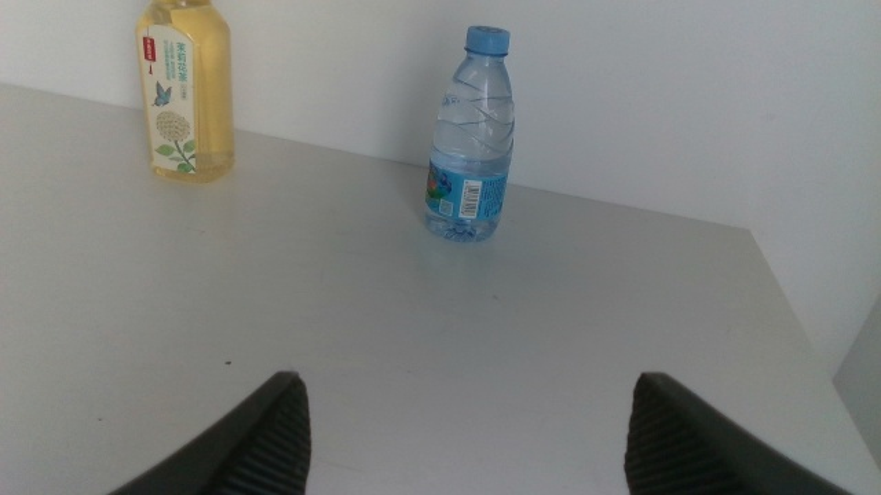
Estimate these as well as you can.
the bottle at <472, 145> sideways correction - 1.8 centimetres to the right
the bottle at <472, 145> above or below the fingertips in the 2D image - above
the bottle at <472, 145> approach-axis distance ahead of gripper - 38.0 centimetres
